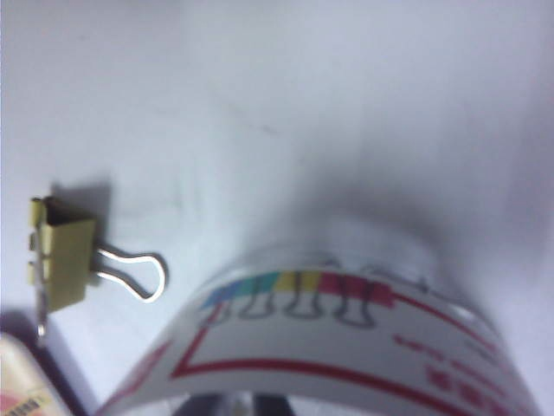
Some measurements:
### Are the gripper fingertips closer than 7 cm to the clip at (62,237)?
Yes.

